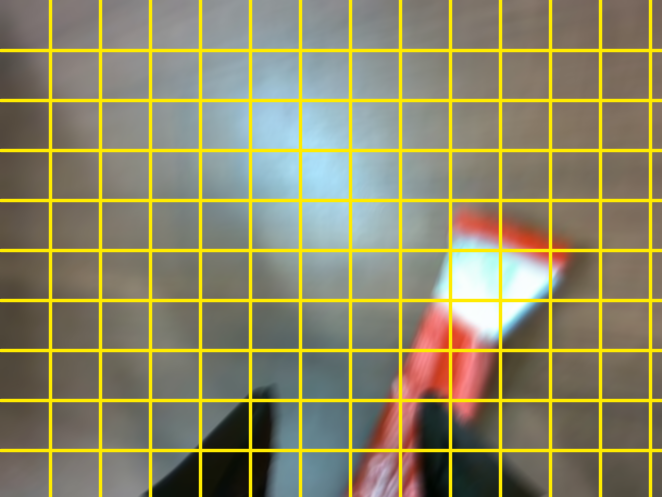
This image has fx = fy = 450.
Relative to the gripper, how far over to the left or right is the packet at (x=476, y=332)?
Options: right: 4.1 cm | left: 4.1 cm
right: 4.1 cm
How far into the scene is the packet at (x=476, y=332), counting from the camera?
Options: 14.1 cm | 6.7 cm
14.1 cm
